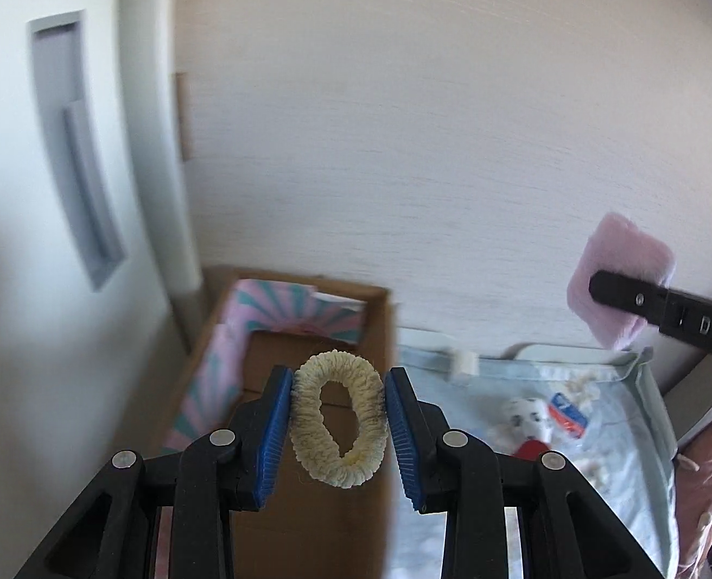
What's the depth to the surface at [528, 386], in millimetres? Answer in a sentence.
Relative to the camera, the surface at [528, 386] sits at a depth of 424 mm.
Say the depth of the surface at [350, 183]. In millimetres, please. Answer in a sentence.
The distance between the lens and the surface at [350, 183] is 288 mm.
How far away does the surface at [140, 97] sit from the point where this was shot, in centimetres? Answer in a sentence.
The distance from the camera to the surface at [140, 97] is 18.7 cm.
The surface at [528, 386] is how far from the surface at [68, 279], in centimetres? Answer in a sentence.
The estimated distance from the surface at [528, 386] to the surface at [68, 279] is 54.1 cm.
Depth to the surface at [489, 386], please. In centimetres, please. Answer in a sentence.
The depth of the surface at [489, 386] is 41.6 cm.
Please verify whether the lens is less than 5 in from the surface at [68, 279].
No.
